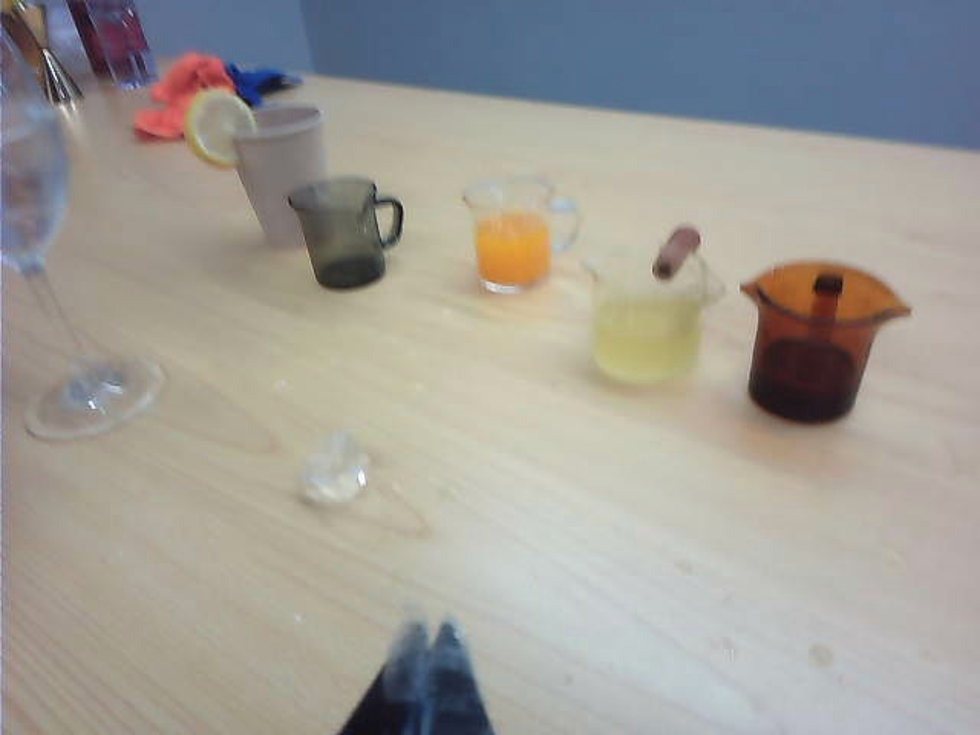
> How wide must the gripper open to fit around the amber cup at (812, 342)? (in mm)
about 60 millimeters
> How much distance separates the camera from the amber cup at (812, 342)? (in mm)
about 312 millimeters
> Camera-to-brown-tipped stick range? (in mm)
about 397 millimeters
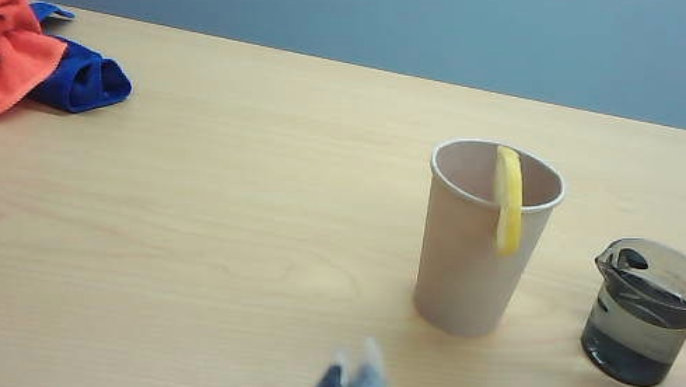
> How much distance separates the camera from the beige paper cup at (480, 239)? (in mm)
about 318 millimeters
> Camera-to-smoky grey measuring cup at (646, 311) range? (in mm)
about 333 millimeters
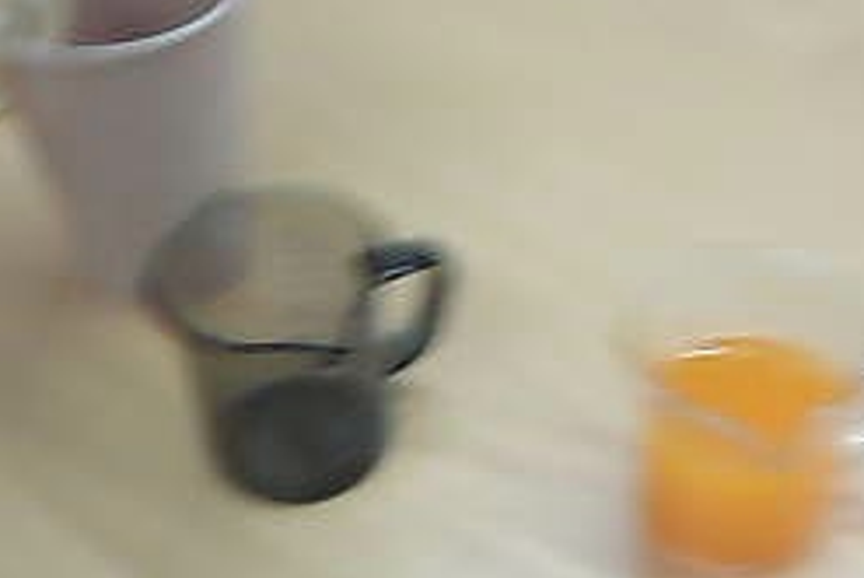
> How much distance separates the camera from the smoky dark-grey measuring cup? (in mm)
about 369 millimeters
